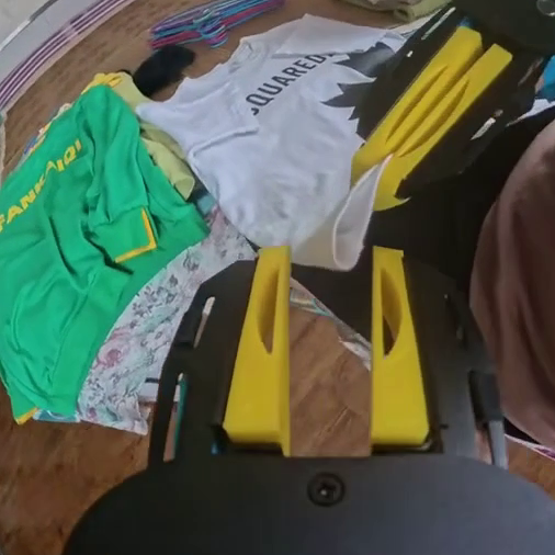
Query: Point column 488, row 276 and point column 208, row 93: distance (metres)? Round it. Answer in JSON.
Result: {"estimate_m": 0.87}
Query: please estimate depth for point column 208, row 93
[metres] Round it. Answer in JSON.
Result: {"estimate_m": 0.81}
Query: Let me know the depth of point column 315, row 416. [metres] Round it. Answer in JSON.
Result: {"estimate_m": 1.17}
